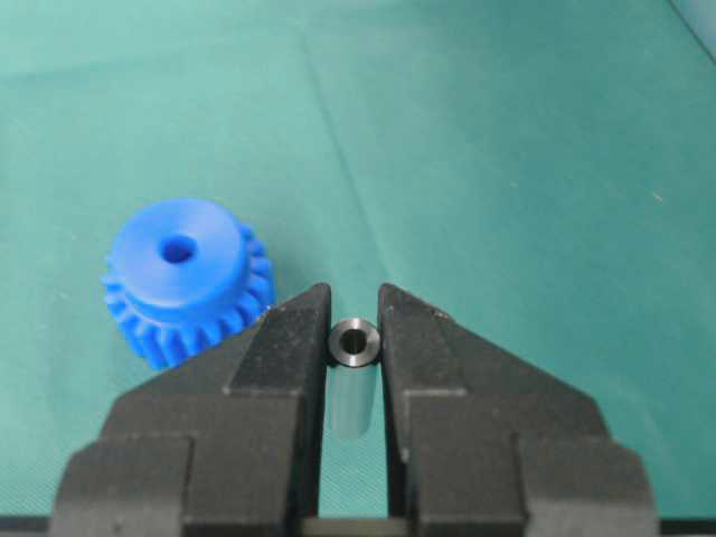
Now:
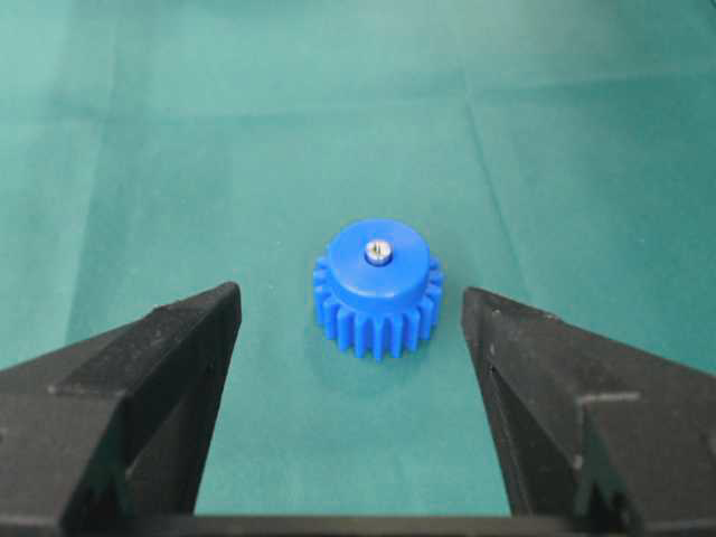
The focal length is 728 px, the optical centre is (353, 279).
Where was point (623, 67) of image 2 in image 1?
out of view
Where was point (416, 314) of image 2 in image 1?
[237, 318]
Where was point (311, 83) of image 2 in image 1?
[109, 25]
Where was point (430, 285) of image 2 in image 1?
[252, 277]
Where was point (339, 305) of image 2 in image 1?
[136, 319]
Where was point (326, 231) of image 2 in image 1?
[132, 214]
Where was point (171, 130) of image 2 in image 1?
out of view
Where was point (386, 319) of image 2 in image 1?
[198, 329]
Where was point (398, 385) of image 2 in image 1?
hidden
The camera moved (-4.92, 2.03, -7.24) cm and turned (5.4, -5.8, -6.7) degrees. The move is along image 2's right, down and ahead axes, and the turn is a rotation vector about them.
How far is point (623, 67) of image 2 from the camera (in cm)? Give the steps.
Same point in image 1: out of view, so can't triangulate
Estimated depth: about 50.6 cm
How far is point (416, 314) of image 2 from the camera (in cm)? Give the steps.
Same point in image 1: (237, 318)
Lens distortion: small
With the camera's turn undone = (237, 318) rotated by (-5.4, 5.8, 6.7) degrees = (303, 377)
Parallax in x = 303 - 416 = -113 px
Pixels from centre = 303 - 353 = -50 px
Depth = (focal length * move right - pixels from centre * move ahead) / parallax = (728 * (-4.92) - (-50) * (-7.24)) / (-113) = (-3581.76 - 362) / (-113) = -3943.76 / (-113) = 34.9 cm
